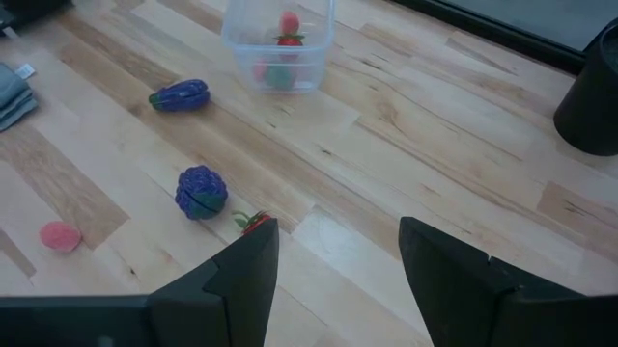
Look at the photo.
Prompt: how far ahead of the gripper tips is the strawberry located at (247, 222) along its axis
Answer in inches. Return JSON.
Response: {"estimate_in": 7.3}

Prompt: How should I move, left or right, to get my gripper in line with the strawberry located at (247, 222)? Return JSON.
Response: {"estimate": "left"}

